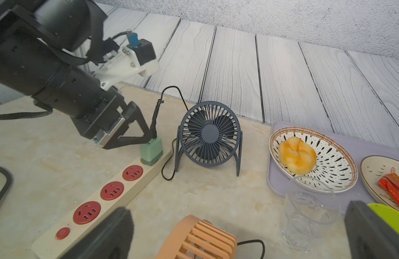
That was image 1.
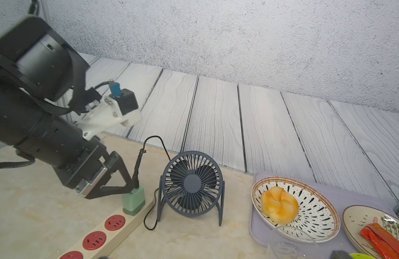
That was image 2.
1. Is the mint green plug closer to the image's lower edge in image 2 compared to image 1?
yes
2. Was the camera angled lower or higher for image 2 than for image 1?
higher
